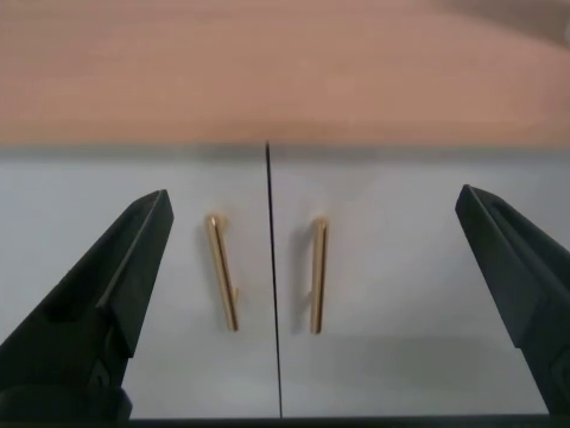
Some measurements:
the spot at pixel (437, 326) distance from viewpoint = 36 cm
the spot at pixel (318, 100) depth estimate = 21 cm
measured distance the spot at pixel (448, 224) to the spot at pixel (289, 224) = 11 cm
range to the spot at pixel (200, 268) = 31 cm
measured depth of the spot at pixel (289, 224) = 27 cm
